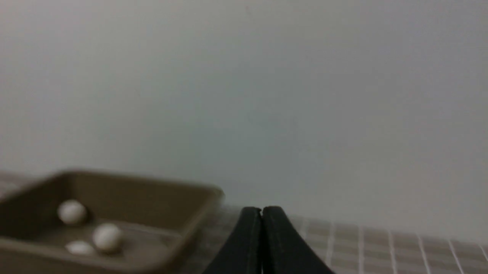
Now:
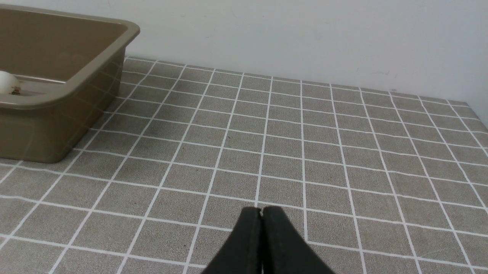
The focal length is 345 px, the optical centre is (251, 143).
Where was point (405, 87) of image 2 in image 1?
[467, 237]
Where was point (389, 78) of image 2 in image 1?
[449, 228]
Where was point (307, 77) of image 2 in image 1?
[367, 224]
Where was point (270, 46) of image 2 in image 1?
[330, 196]
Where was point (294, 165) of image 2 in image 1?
out of view
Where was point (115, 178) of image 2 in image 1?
out of view
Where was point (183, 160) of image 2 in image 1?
out of view
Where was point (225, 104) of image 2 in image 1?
hidden
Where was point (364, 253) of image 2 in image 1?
out of view
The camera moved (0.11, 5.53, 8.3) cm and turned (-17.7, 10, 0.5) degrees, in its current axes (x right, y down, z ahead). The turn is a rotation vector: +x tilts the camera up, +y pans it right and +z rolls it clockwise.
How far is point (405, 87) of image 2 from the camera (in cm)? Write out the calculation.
In image 1: (467, 237)
Lens distortion: small
Corrected for the turn = (467, 237) rotated by (17.7, -10, -0.5) degrees = (386, 123)
Disparity in y = 123 - 87 = 36 px
Pixels from centre = 123 - 143 = -20 px
Depth = (focal length * move down - pixels from centre * move ahead) / disparity = (345 * 5.53 - (-20) * 8.3) / 36 = (1907.85 - (-166)) / 36 = 2073.85 / 36 = 57.6 cm
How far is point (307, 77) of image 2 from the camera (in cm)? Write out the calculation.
In image 1: (367, 224)
Lens distortion: small
Corrected for the turn = (367, 224) rotated by (17.7, -10, -0.5) degrees = (301, 114)
Disparity in y = 114 - 77 = 37 px
Pixels from centre = 114 - 143 = -29 px
Depth = (focal length * move down - pixels from centre * move ahead) / disparity = (345 * 5.53 - (-29) * 8.3) / 37 = (1907.85 - (-240.7)) / 37 = 2148.55 / 37 = 58.1 cm
